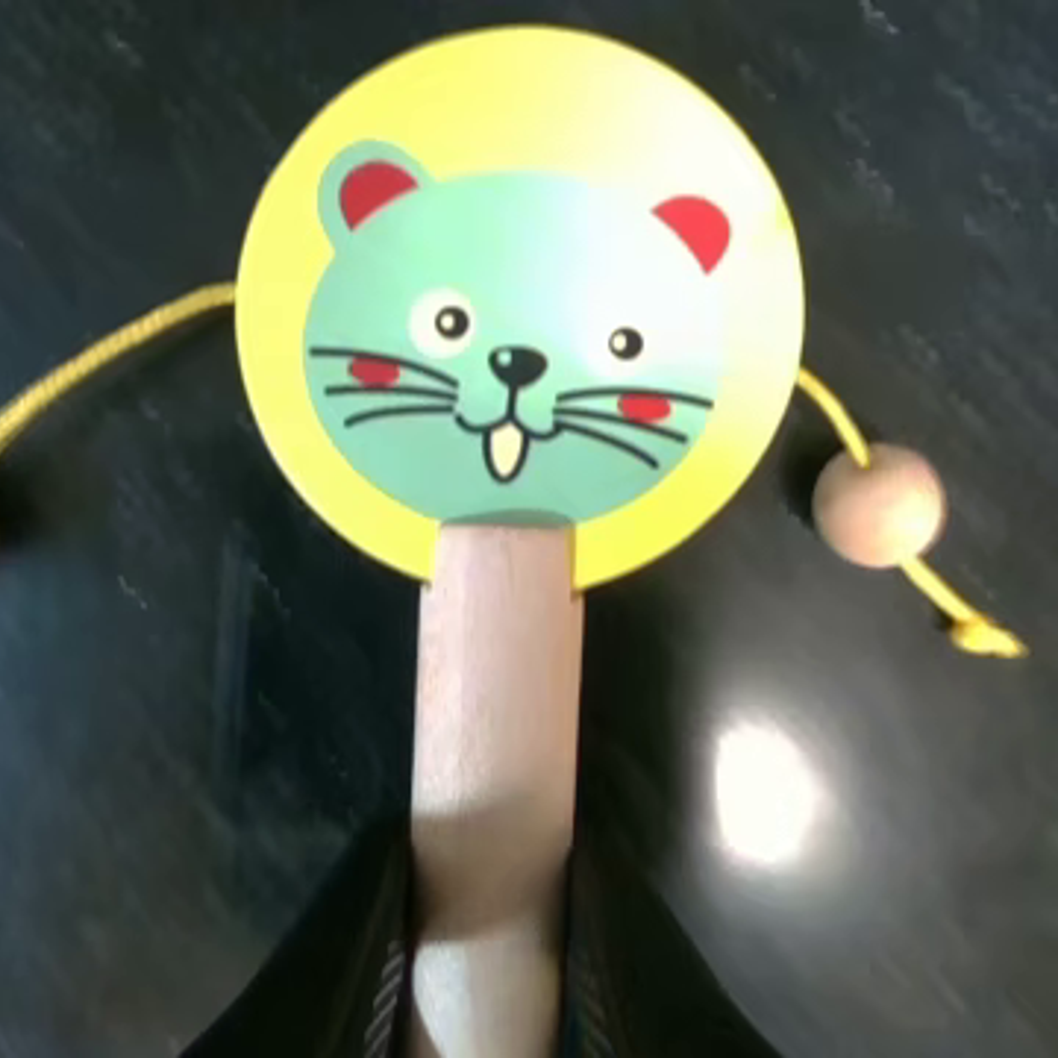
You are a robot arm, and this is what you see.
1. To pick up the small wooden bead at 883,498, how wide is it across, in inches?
0.5 inches.
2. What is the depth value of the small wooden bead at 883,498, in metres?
0.091 metres.
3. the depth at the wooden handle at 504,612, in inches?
3.2 inches.
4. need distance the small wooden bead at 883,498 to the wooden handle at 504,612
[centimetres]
3.9 centimetres.
